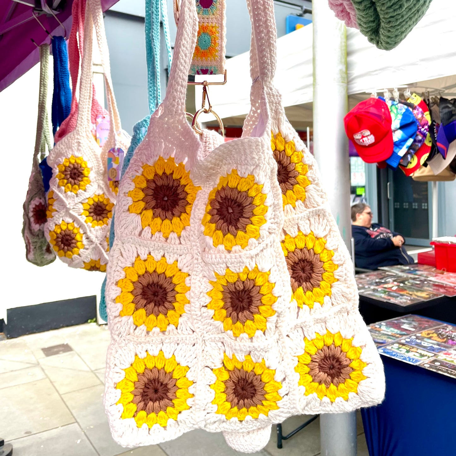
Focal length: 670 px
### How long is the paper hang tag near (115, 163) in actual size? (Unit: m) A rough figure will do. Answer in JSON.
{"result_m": 0.1}

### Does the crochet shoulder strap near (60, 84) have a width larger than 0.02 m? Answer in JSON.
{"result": true}

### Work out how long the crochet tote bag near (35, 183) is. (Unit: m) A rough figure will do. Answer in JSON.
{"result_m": 0.6}

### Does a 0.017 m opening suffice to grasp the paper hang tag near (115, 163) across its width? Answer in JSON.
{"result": false}

